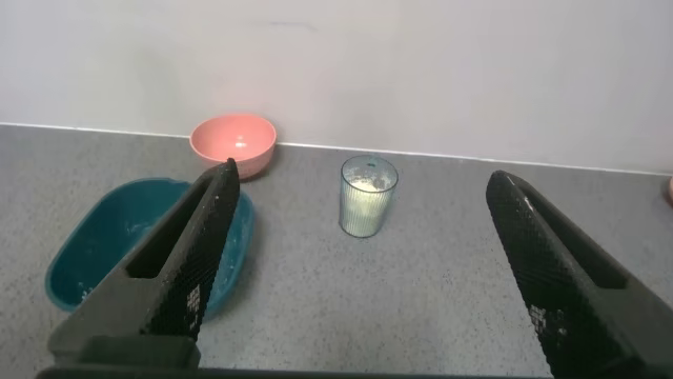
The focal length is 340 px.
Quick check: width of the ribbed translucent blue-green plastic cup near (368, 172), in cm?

Approximately 7.2 cm.

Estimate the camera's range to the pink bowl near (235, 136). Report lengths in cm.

65.1 cm, roughly.

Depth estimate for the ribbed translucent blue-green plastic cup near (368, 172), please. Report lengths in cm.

Its depth is about 51.9 cm.

